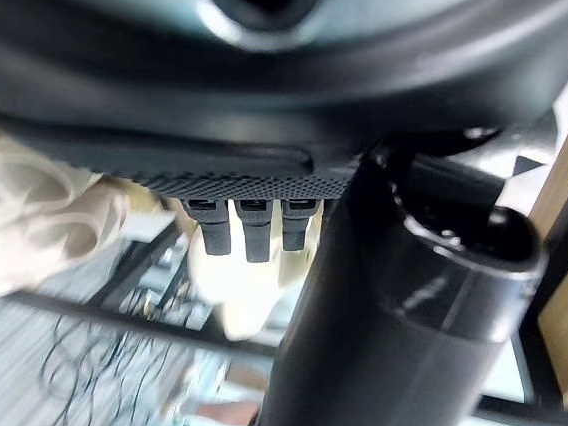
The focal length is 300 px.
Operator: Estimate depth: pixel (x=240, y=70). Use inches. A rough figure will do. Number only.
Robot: 2
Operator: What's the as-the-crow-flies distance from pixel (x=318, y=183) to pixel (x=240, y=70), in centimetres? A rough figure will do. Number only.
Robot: 4
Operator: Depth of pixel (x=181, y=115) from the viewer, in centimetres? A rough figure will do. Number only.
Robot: 5
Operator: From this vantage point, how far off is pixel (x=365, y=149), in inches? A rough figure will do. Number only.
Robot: 2
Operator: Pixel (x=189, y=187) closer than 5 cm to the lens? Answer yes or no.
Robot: No
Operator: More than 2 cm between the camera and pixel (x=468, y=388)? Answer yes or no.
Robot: Yes
